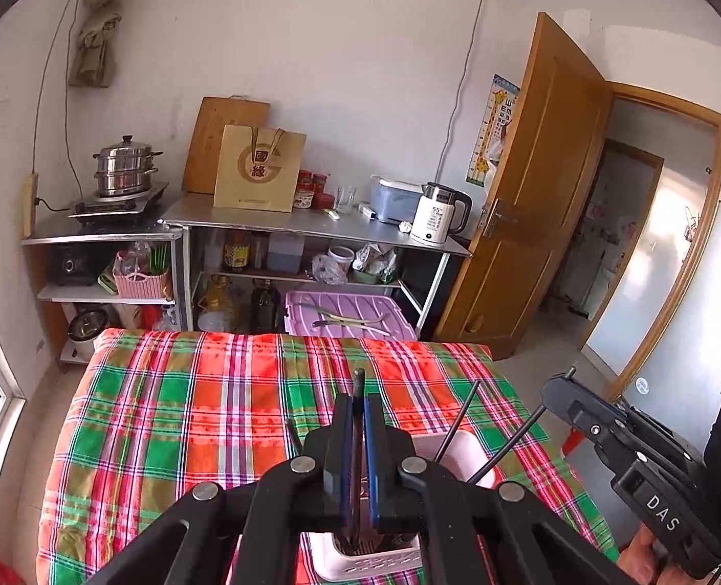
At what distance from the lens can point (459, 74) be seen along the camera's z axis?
1283mm

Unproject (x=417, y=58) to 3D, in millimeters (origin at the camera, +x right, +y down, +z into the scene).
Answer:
(275, -1153, 1206)

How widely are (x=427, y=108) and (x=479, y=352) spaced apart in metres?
1.27

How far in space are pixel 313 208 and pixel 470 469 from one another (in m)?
1.24

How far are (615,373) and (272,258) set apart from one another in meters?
2.86

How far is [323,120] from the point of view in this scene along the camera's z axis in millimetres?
1277

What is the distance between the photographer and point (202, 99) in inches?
41.49

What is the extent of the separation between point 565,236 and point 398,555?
1.89 m

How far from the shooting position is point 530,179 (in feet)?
4.00

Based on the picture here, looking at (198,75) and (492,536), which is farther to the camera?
(198,75)

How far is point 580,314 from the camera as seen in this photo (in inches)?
129.93

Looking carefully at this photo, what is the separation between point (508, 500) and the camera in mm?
57

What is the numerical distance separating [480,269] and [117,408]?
4.658ft

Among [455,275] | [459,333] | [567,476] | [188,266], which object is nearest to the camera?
[567,476]

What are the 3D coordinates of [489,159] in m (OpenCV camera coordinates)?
(0.575, -0.607, 1.241)

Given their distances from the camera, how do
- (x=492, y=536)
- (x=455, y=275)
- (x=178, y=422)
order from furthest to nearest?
1. (x=455, y=275)
2. (x=178, y=422)
3. (x=492, y=536)

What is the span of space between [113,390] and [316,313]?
101.9 cm

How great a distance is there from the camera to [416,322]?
4.780ft

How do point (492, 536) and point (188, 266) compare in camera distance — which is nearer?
point (492, 536)

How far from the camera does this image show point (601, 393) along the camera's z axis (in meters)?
1.88

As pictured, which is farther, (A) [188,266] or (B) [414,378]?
(A) [188,266]

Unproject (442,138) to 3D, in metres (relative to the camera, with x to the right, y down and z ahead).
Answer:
(0.423, -0.810, 1.461)

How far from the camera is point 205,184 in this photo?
1.20m
